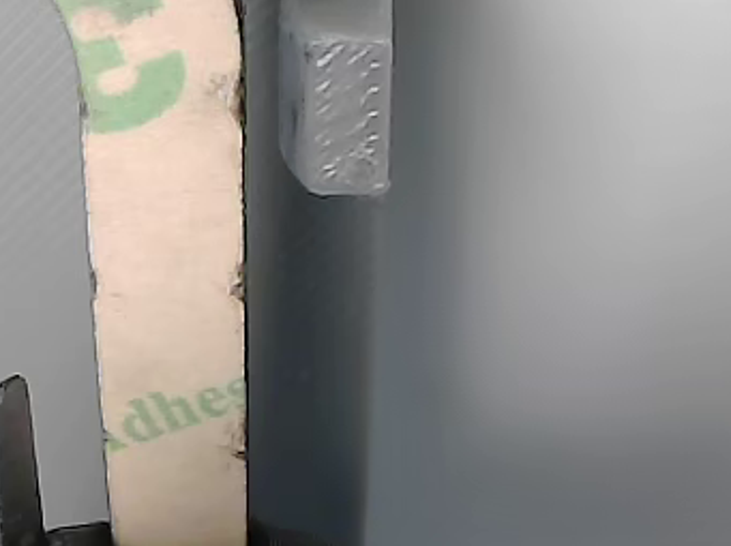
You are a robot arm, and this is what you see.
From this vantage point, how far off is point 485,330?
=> About 194 mm from the camera.
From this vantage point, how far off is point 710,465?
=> About 203 mm from the camera.
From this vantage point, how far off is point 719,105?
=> About 179 mm from the camera.
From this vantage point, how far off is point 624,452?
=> About 203 mm from the camera.
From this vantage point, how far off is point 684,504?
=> About 207 mm from the camera.
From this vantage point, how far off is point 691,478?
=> About 205 mm from the camera.
